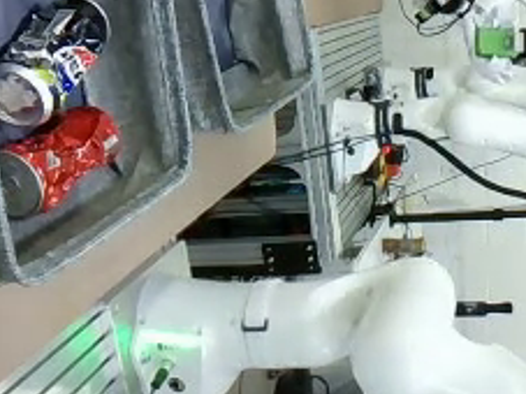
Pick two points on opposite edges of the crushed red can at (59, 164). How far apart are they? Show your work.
Physical span: about 4.6 cm
Edge pixels: (41, 133), (73, 189)
Span in the image = sqrt((73 - 41)^2 + (189 - 133)^2) = 64 px
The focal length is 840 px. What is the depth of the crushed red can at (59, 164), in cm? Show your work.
Distance = focal length * physical span / span in the image = 840 * 4.6 / 64 = 60.4 cm
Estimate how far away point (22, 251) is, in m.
0.555
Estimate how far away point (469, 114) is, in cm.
204.3
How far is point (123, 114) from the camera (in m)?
0.696
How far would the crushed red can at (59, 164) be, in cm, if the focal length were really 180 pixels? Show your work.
Distance = focal length * physical span / span in the image = 180 * 4.6 / 64 = 12.9 cm
